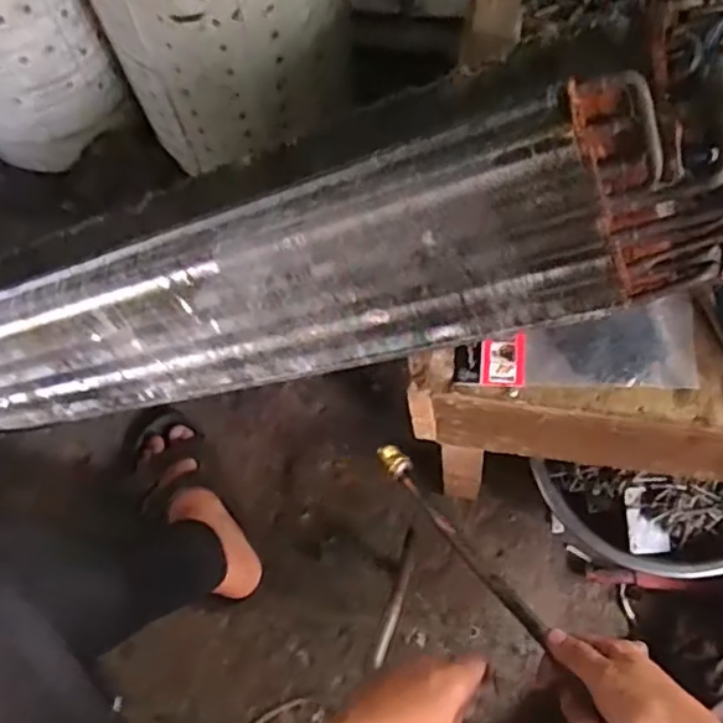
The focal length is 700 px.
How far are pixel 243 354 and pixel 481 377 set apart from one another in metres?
0.177

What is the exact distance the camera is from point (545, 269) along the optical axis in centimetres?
40.9

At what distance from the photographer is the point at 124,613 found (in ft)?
1.814

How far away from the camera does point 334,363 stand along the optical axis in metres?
0.513

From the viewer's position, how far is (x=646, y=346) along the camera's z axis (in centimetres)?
50.2

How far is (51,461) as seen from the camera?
90.4 centimetres

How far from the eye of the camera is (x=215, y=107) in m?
0.877

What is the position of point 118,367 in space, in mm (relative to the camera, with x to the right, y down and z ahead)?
(-199, 10, 614)

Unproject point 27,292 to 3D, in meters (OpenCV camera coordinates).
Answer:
(-0.263, -0.049, 0.607)

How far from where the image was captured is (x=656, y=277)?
1.312 ft

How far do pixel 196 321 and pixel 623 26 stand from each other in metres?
0.348

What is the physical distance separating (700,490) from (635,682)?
0.370 meters

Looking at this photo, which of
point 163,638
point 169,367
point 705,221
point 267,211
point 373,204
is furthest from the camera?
point 163,638

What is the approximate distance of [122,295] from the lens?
21.71 inches

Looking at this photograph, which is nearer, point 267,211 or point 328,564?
point 267,211

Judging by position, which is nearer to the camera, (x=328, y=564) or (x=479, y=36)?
(x=479, y=36)

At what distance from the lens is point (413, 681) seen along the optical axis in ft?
1.435

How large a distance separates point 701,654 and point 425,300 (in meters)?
0.483

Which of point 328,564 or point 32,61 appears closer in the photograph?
point 328,564

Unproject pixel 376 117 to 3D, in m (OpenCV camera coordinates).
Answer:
(0.015, -0.183, 0.589)

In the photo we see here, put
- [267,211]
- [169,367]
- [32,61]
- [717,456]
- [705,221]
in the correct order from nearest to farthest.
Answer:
1. [705,221]
2. [267,211]
3. [717,456]
4. [169,367]
5. [32,61]

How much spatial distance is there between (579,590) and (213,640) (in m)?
0.413

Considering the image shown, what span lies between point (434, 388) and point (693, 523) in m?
0.373
